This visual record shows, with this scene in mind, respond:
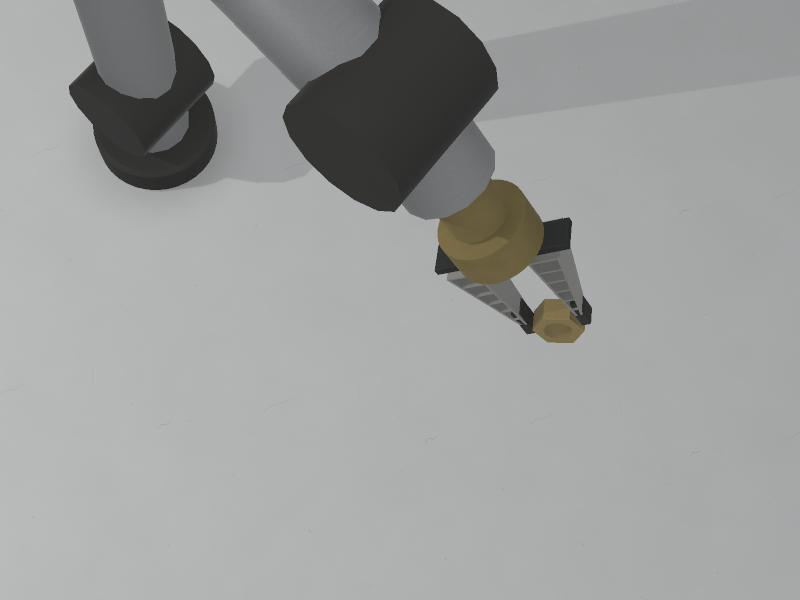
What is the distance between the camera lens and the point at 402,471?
1.038 meters

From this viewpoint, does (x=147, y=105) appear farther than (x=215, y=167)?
No

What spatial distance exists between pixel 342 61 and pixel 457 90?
0.213 feet

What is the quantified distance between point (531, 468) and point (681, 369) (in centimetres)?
16.8

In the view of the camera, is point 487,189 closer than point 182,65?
Yes

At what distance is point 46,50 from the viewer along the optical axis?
1.158 metres

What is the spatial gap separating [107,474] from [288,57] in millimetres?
498

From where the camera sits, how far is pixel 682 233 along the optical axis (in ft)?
3.699

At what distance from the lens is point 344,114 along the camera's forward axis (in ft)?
2.073

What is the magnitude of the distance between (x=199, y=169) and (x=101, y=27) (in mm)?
237

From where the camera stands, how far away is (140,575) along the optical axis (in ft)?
3.272

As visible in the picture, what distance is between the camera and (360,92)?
0.637m

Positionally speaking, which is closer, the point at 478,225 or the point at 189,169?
the point at 478,225

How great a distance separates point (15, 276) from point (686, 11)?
706 mm

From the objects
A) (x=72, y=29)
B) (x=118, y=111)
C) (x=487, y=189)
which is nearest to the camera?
(x=487, y=189)

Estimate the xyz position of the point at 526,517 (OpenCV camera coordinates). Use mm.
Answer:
(109, 188, 1030)

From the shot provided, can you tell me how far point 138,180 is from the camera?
109.4 centimetres

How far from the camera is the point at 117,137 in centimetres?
104.3

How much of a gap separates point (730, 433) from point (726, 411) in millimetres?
20

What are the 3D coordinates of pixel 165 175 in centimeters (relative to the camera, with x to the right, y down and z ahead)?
(-21.3, -11.3, 108.6)

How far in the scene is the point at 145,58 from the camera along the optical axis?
0.942 m

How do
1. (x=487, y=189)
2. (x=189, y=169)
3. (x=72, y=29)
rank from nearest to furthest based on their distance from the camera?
(x=487, y=189)
(x=189, y=169)
(x=72, y=29)

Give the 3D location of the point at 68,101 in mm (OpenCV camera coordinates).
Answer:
(-317, -190, 1141)
